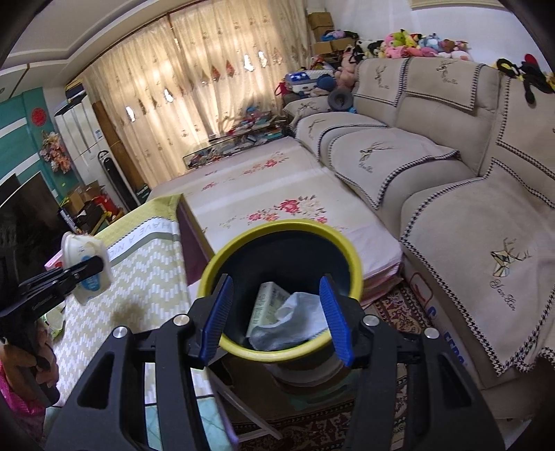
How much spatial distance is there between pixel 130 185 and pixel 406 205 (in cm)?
283.3

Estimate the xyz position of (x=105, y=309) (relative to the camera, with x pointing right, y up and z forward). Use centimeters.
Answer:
(-27.0, -13.2, 24.1)

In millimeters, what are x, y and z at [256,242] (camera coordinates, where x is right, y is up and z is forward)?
(-33, -27, 371)

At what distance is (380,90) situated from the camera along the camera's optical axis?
50.05 inches

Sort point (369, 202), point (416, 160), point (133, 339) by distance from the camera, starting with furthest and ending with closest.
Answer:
point (369, 202), point (416, 160), point (133, 339)

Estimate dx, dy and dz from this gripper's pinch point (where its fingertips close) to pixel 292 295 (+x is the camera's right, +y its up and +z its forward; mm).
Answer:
(30, -84, 234)

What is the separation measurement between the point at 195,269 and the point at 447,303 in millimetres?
839

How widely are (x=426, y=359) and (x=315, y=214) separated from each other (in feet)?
3.574

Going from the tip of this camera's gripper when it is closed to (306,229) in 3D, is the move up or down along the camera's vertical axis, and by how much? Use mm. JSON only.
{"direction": "up", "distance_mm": 32}

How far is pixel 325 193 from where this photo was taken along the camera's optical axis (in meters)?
1.236

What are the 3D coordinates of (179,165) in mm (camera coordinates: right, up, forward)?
(-1299, 840, 2620)

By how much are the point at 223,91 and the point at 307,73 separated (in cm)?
111.0

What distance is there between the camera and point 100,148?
178.1 cm

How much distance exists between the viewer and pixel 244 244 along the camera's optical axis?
1.195 feet

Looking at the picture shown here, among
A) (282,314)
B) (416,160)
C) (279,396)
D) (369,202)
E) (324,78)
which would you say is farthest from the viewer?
(324,78)

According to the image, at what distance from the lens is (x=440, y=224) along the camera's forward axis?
0.516 m

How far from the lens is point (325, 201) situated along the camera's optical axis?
1.186m

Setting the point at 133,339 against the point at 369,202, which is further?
the point at 369,202

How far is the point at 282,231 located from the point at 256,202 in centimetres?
102.8

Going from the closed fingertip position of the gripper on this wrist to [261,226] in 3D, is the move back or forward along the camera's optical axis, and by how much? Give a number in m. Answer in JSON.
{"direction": "forward", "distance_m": 0.241}

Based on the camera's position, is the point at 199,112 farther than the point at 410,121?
Yes

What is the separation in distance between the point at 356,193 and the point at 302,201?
1.050ft

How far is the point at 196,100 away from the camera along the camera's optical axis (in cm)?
224.6

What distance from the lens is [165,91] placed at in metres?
2.033

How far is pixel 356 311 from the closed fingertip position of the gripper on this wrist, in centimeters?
5.8

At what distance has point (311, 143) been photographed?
4.980ft

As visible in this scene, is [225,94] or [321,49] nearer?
[321,49]
